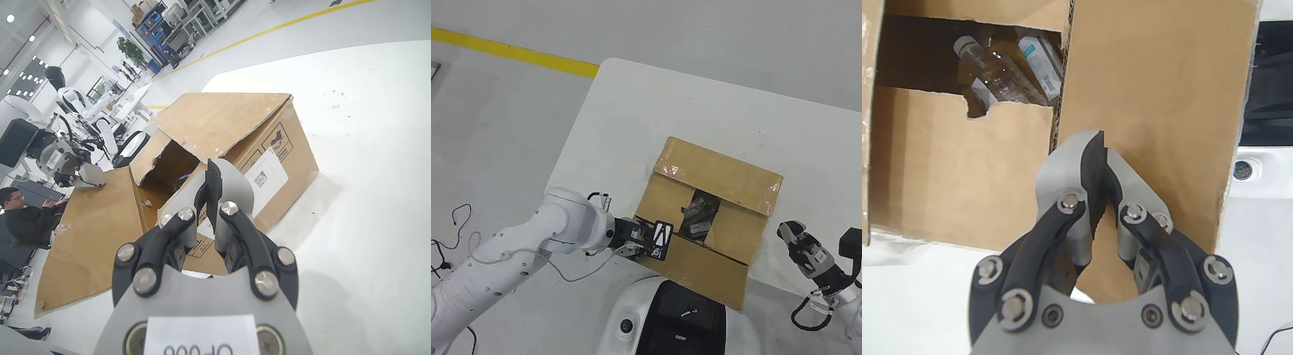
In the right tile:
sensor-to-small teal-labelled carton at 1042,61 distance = 28.4 centimeters.
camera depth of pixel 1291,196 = 54.1 centimeters.
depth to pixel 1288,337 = 89.6 centimeters.
